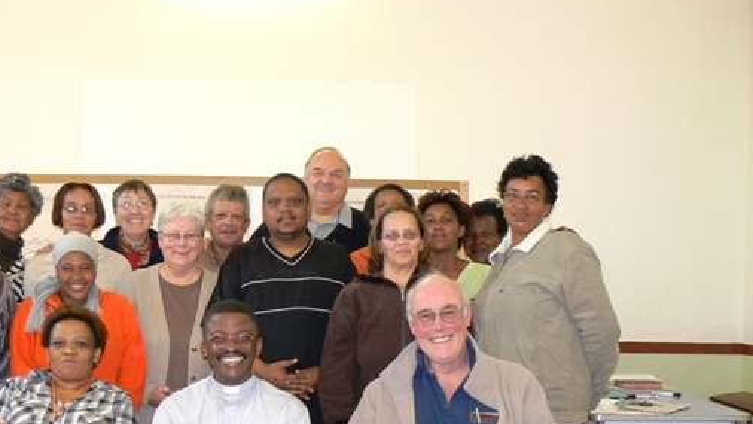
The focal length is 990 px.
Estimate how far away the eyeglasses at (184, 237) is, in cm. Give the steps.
Opposite edges: (159, 237), (203, 237)
Physical size ≈ 17.1 cm
Size in pixels = 203 - 159 = 44 px
Depth = focal length * physical size / size in pixels = 990 * 17.1 / 44 = 384.8 cm
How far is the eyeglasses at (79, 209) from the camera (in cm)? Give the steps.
Opposite edges: (65, 203), (100, 210)
Physical size ≈ 15.1 cm
Size in pixels = sqrt((100 - 65)^2 + (210 - 203)^2) = 36 px
Depth = focal length * physical size / size in pixels = 990 * 15.1 / 36 = 415.2 cm
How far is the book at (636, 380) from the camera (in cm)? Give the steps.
Opposite edges: (609, 381), (661, 382)
Physical size ≈ 27.3 cm
Size in pixels = sqrt((661 - 609)^2 + (382 - 381)^2) = 52 px
Depth = focal length * physical size / size in pixels = 990 * 27.3 / 52 = 519.8 cm
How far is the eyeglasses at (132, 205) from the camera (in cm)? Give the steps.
Opposite edges: (117, 205), (152, 205)
Physical size ≈ 14.3 cm
Size in pixels = 152 - 117 = 35 px
Depth = focal length * physical size / size in pixels = 990 * 14.3 / 35 = 404.5 cm
